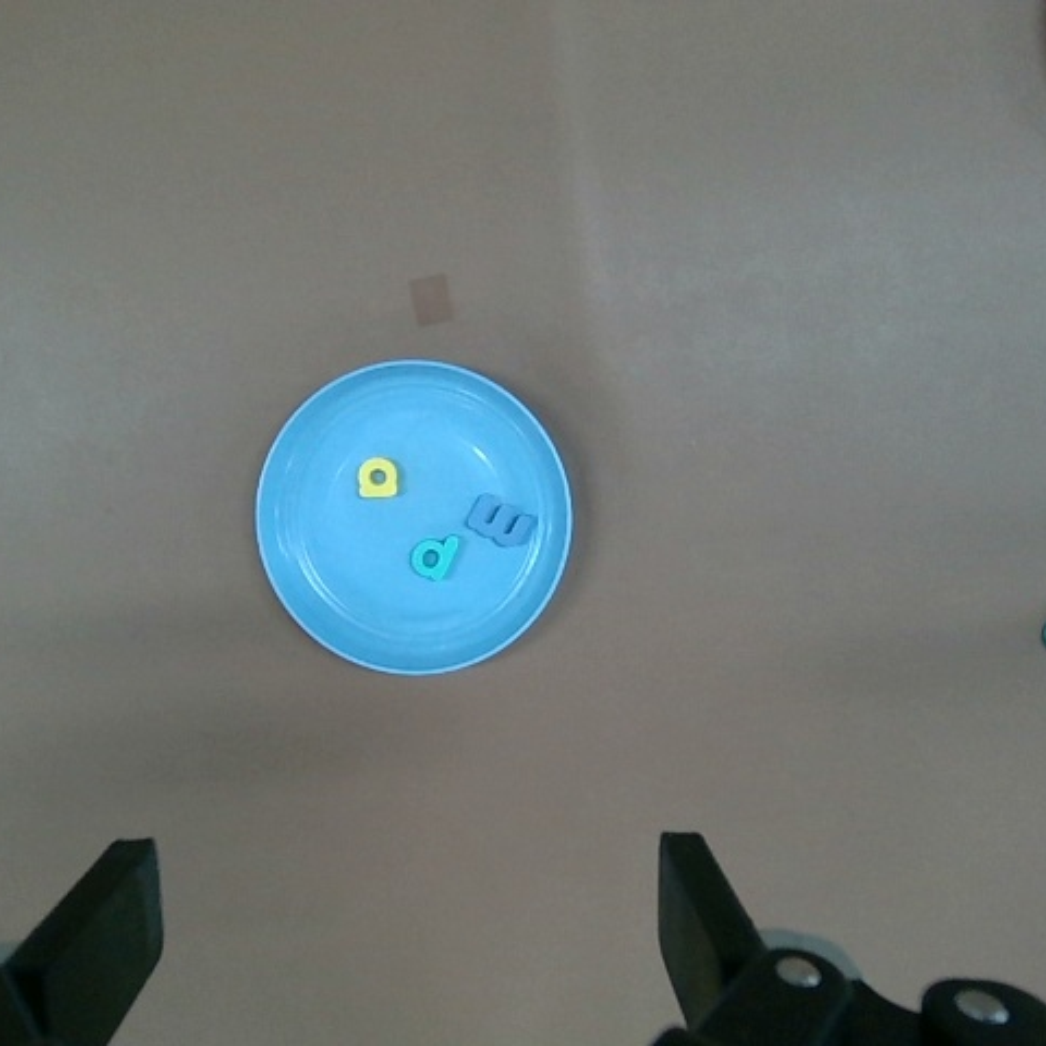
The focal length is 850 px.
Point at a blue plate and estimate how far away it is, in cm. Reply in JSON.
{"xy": [351, 561], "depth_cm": 55.2}
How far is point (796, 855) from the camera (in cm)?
56.7
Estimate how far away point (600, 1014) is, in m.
0.585
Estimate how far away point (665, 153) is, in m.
0.521
